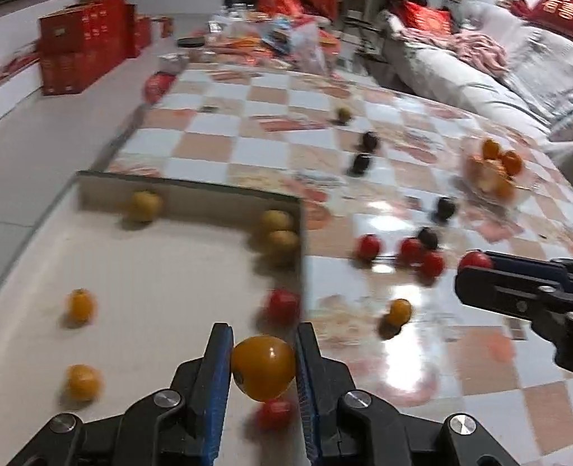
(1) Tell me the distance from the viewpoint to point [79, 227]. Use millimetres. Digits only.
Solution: 261
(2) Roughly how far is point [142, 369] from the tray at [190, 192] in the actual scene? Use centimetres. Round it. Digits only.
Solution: 15
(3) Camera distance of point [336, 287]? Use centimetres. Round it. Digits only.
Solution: 26
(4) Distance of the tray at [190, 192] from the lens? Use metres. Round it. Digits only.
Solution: 0.28
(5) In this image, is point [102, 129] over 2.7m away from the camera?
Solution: No
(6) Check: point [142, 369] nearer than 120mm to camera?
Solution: No
